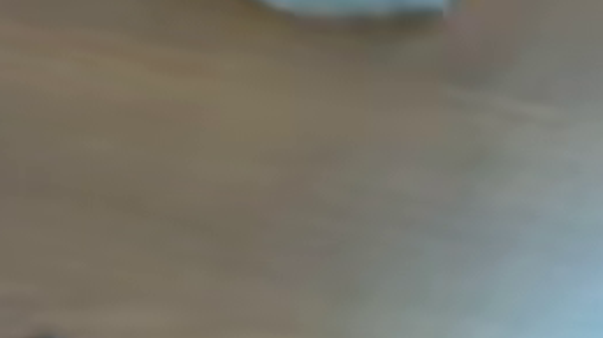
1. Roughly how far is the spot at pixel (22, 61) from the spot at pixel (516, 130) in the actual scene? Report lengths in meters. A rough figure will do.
approximately 0.31m
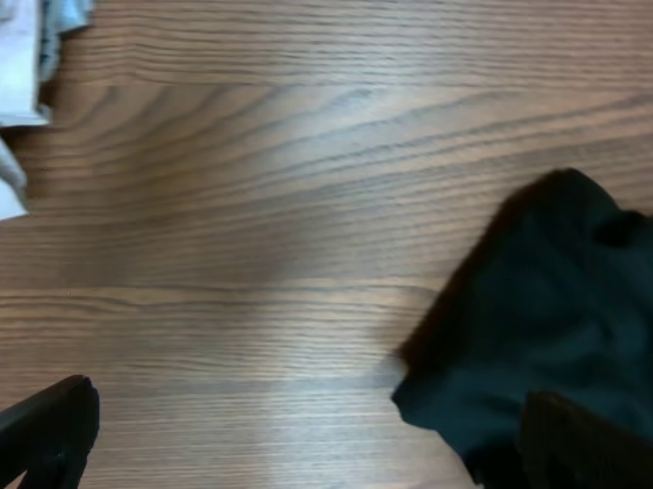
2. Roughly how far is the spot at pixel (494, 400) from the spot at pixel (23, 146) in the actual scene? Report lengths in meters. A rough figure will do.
approximately 0.33m
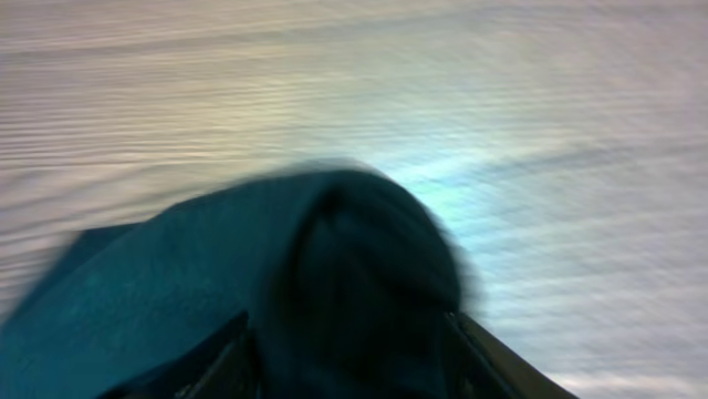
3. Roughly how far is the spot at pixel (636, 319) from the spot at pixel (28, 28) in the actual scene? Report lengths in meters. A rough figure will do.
approximately 0.43m
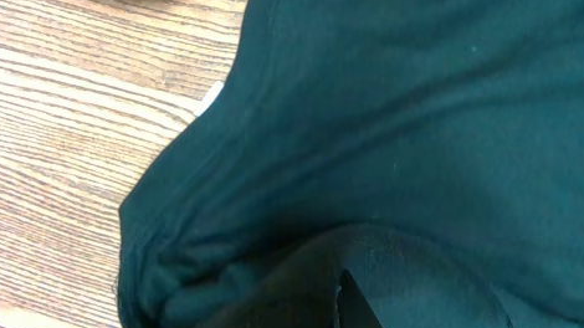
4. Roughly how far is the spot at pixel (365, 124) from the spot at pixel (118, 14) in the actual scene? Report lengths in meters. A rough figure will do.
approximately 0.18m
